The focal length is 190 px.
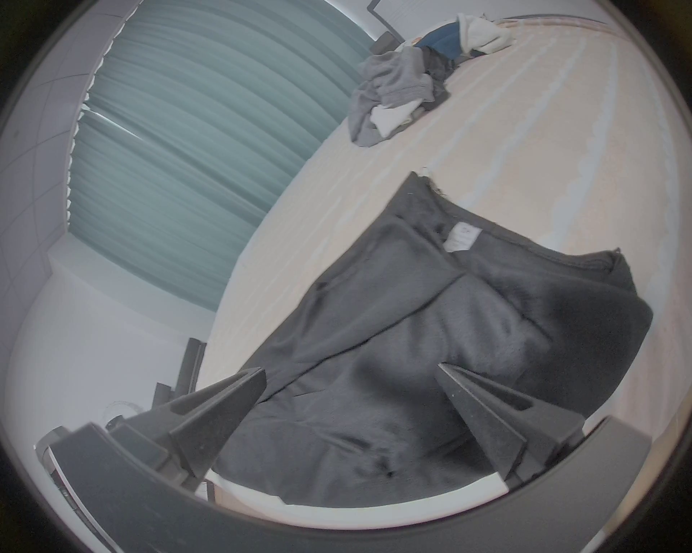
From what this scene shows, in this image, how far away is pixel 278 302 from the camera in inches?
12.55

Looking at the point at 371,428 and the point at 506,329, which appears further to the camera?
the point at 371,428

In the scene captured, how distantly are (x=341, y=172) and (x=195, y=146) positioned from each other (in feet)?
5.055

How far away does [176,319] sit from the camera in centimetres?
174.6

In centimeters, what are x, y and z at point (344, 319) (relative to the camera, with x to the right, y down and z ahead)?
(-0.1, 3.5, 15.5)

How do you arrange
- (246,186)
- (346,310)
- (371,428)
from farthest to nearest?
(246,186), (346,310), (371,428)

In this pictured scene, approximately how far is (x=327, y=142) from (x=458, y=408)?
44.85 inches

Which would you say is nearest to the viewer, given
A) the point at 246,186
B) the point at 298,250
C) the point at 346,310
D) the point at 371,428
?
the point at 371,428

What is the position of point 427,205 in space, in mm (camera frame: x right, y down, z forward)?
(68, -60, 143)

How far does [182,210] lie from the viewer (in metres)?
1.312

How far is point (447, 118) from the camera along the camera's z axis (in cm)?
19.5

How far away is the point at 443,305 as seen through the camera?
0.326 ft

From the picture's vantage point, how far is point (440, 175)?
0.164m

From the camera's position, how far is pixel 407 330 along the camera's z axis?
0.110m

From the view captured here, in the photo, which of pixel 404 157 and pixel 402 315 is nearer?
pixel 402 315

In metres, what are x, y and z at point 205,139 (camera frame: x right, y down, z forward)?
(-1.082, -1.062, 1.017)

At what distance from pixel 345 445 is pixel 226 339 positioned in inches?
23.51

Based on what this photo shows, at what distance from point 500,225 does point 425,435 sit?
0.136 meters

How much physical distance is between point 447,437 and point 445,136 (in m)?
0.290

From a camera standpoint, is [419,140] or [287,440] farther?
[419,140]

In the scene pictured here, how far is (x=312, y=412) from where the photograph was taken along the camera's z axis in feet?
0.429

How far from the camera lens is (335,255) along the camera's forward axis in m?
0.244

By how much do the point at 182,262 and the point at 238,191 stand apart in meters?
1.070
